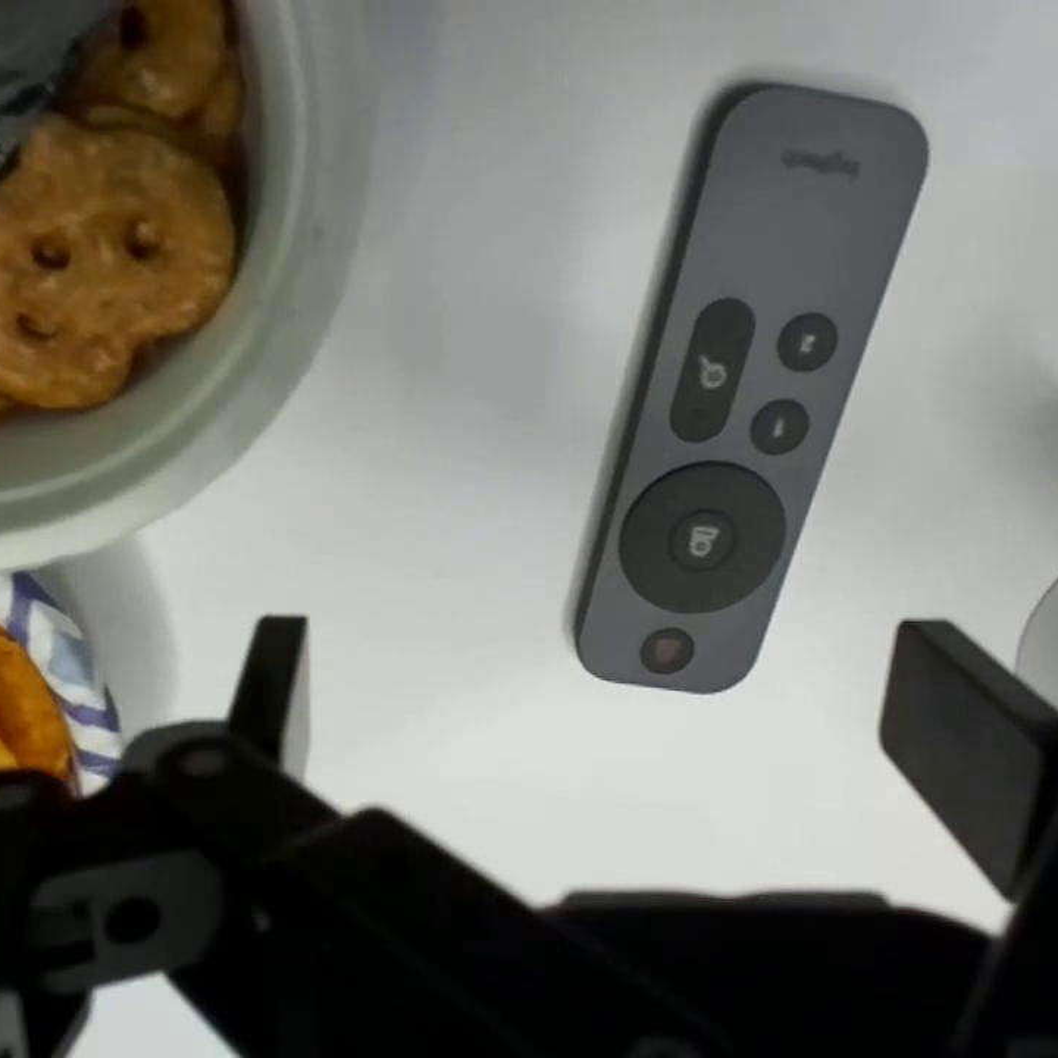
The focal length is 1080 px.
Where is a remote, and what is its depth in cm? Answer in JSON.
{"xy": [748, 397], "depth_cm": 24.3}
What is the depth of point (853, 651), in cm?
27.7
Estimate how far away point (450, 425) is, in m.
0.247
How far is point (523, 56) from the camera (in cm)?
21.6
